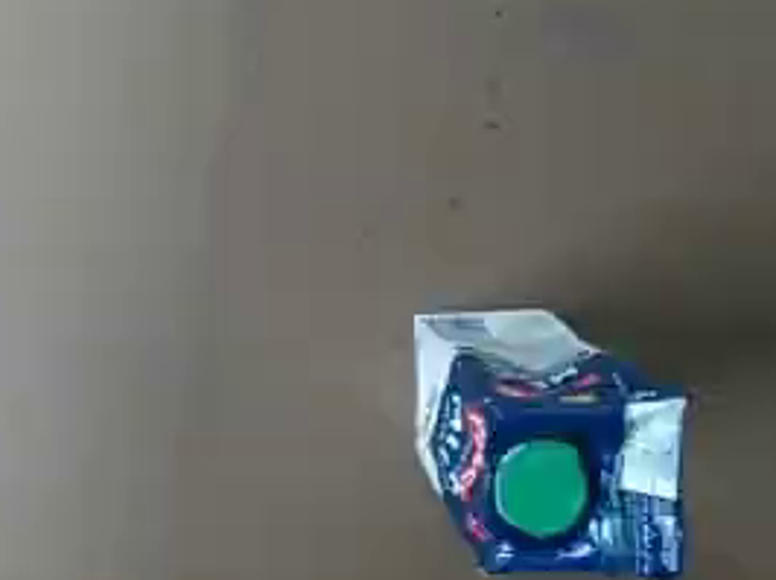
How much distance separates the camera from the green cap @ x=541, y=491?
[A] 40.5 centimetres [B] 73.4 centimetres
A
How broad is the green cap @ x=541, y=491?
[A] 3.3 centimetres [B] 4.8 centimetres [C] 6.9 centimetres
A
